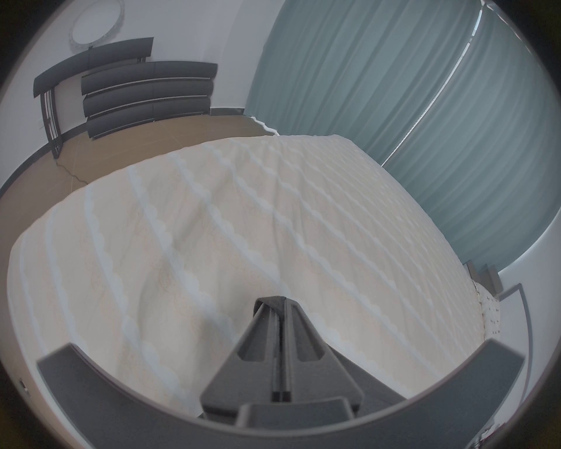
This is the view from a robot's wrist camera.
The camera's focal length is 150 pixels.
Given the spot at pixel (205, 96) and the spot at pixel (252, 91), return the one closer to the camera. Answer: I'd say the spot at pixel (205, 96).
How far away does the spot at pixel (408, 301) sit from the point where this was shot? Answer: Around 23.4 cm.
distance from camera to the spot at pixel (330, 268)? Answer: Estimated at 21.7 cm.
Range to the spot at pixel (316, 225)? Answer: Somewhere near 26.2 cm.
